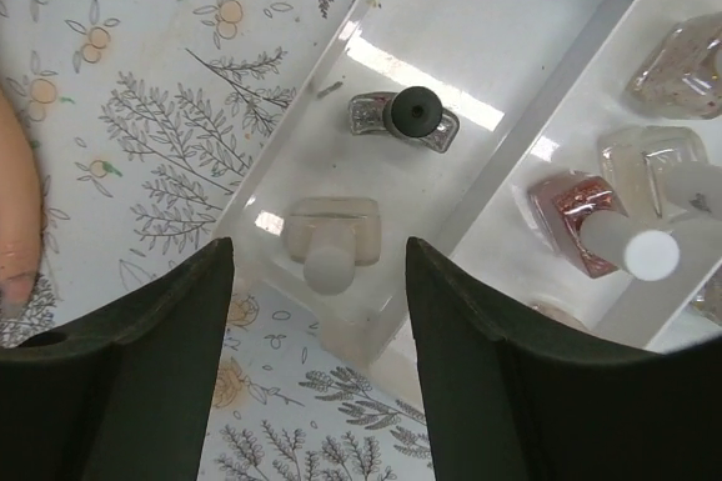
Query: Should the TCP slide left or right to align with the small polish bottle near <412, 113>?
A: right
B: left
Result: A
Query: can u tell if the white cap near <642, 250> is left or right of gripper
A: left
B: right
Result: B
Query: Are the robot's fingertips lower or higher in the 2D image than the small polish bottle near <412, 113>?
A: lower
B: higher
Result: A
